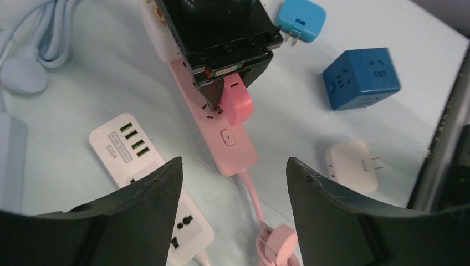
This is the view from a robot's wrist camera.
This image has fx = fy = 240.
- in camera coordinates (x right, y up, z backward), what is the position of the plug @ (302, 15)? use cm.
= (9.4, 16.8, -33.8)
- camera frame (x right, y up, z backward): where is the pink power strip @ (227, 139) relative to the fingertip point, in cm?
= (-0.8, 1.2, -11.2)
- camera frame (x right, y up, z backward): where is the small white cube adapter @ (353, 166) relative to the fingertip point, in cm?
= (14.6, -2.2, -14.4)
